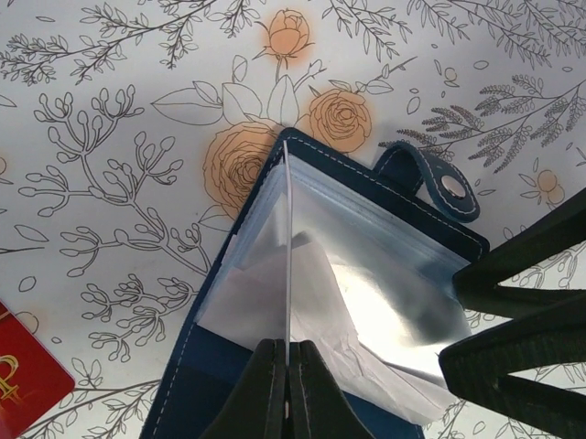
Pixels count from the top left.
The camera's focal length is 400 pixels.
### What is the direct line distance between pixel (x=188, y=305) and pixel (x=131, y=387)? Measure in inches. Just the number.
1.4

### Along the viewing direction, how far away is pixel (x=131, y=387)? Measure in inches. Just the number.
5.5

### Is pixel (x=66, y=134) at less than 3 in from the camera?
No

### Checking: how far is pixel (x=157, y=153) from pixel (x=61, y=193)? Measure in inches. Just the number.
1.4

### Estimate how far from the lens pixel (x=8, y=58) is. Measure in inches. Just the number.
5.2

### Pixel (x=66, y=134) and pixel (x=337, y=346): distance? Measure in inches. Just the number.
4.7

